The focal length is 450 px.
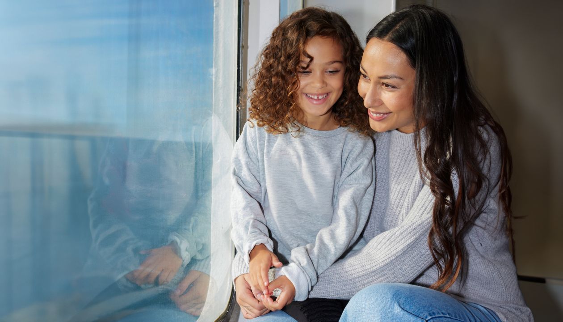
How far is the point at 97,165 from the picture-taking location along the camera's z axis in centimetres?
66

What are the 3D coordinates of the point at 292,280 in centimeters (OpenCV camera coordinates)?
(2, 23, 88)

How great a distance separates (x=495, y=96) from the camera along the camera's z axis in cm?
220

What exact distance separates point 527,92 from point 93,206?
2112mm

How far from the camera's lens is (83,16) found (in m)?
0.62

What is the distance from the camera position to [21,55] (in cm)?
52

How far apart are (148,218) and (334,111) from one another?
524 mm

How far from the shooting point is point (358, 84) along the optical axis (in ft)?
3.48

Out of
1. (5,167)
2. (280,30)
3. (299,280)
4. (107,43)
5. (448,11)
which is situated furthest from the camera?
(448,11)

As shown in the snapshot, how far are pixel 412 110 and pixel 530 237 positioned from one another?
1.68 m

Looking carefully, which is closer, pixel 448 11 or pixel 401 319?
pixel 401 319

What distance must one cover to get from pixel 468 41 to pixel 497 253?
1.56 metres

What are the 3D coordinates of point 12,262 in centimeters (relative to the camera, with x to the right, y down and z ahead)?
(-31, 12, 51)

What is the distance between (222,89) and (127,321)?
60cm

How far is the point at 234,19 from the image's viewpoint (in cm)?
118

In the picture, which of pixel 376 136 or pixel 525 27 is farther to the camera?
pixel 525 27

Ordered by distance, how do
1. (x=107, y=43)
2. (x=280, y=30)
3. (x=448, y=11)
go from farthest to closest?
(x=448, y=11)
(x=280, y=30)
(x=107, y=43)

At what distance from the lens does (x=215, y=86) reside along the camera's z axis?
112 cm

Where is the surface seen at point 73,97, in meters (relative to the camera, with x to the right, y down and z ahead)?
(-0.27, -0.08, 0.59)

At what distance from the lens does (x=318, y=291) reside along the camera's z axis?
0.91 meters

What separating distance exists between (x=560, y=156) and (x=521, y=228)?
0.39m

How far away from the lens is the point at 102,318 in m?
0.69

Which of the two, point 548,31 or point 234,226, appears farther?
point 548,31
